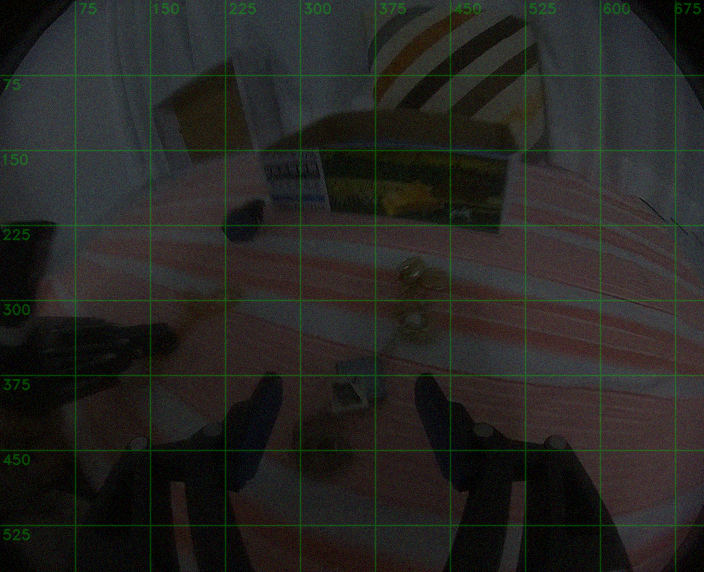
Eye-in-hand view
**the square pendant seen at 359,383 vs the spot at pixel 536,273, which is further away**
The spot at pixel 536,273.

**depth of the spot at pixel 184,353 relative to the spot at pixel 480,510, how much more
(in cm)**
13.3 cm.

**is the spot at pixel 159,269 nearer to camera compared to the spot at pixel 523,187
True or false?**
True.

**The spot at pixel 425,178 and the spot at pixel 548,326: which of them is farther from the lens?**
The spot at pixel 425,178.

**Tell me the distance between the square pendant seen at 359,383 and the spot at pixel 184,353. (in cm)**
13.5 cm.

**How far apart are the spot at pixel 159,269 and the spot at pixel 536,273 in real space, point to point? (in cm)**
40.3 cm.

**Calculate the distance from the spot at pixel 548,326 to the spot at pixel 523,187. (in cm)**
28.3 cm.

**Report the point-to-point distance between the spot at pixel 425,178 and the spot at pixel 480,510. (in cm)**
24.4 cm.

